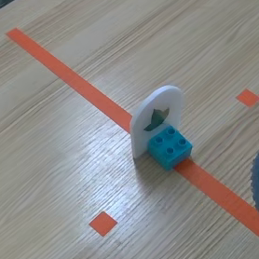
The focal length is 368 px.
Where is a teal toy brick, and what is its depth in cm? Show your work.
Pixel: (169, 145)
Edge pixels: (156, 135), (182, 161)
Span in the image = √((182 − 156)² + (161 − 135)²) = 37 px
Actual span ≈ 3.7 cm
Distance from the camera = focal length × actual span / span in the image = 368 × 3.7 / 37 = 36.8 cm
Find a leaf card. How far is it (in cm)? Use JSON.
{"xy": [159, 113], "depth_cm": 34.9}
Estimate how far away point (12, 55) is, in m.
0.522
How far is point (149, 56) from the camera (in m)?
0.473
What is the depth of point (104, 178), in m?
0.383
